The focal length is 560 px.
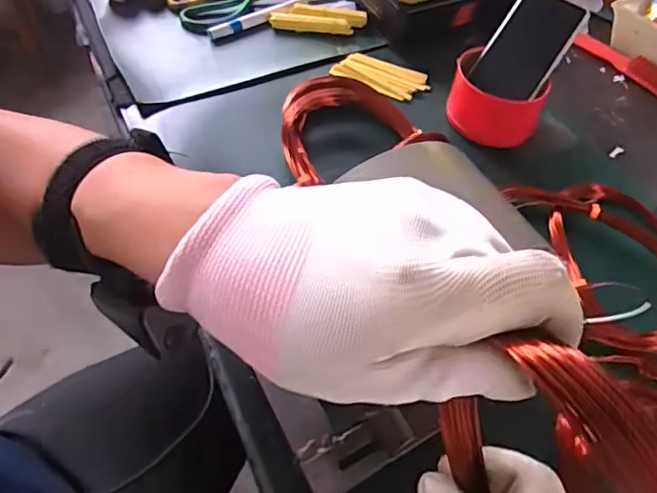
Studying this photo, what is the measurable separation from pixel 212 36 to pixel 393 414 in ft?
1.69

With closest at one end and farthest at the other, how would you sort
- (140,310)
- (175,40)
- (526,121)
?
(140,310), (526,121), (175,40)

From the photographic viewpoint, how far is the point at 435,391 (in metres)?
0.20

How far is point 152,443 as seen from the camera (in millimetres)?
548

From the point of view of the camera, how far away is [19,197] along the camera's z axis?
28.5 centimetres

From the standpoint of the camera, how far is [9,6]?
5.296ft

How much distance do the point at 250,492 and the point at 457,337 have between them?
1008 mm

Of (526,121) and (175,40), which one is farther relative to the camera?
(175,40)

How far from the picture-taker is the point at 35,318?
125.6 centimetres

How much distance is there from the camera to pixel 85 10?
728 mm

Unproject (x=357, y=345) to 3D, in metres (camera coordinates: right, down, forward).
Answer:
(0.010, 0.029, 0.181)

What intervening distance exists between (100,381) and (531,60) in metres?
0.58

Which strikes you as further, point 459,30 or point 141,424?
point 459,30

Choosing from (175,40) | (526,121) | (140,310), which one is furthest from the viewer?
(175,40)

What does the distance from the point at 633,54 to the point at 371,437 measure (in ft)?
2.00

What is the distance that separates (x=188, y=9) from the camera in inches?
27.99

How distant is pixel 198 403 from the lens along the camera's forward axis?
1.916ft

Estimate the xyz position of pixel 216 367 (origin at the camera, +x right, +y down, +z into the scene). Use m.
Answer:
(-0.084, 0.089, 0.462)

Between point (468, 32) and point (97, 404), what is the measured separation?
624 mm

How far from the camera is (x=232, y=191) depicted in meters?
0.23

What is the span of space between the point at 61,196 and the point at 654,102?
27.69 inches

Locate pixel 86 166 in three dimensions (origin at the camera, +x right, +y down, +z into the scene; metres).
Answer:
(-0.110, -0.039, 0.265)
